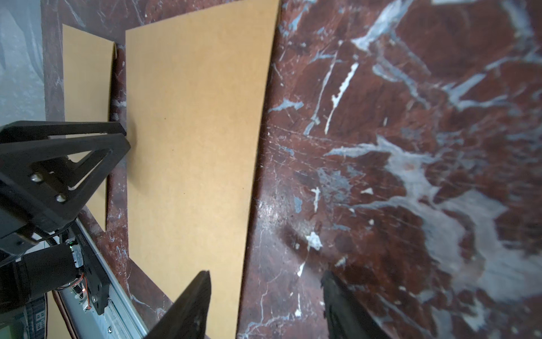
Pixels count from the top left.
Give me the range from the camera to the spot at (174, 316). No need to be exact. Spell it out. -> Seven centimetres.
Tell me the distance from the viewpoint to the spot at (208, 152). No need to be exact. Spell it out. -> Fourteen centimetres.
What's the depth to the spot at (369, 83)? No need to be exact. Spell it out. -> Nine centimetres.
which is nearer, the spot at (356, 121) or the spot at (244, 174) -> The spot at (356, 121).
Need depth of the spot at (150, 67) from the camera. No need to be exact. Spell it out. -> Seventeen centimetres.
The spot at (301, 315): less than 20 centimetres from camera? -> Yes.
